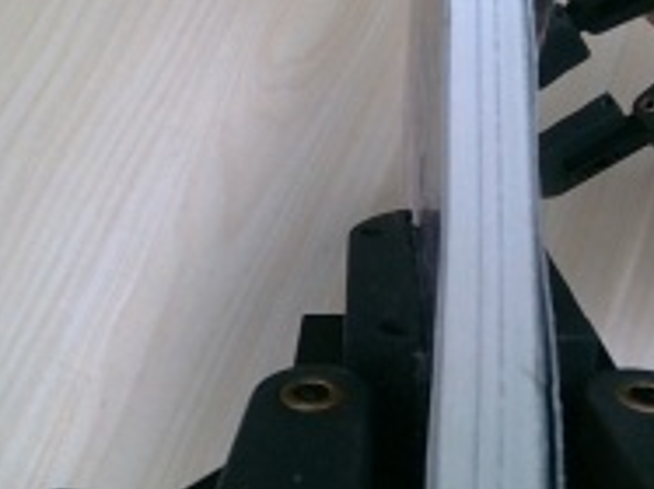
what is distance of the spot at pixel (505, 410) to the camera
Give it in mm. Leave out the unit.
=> 66
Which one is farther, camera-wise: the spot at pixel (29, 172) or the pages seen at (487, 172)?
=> spot at pixel (29, 172)
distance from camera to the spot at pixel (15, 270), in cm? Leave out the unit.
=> 33.4
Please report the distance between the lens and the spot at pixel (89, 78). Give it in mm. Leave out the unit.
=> 363
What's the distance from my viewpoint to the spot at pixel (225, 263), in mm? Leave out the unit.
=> 328
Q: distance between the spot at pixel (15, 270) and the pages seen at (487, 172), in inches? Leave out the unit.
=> 11.7
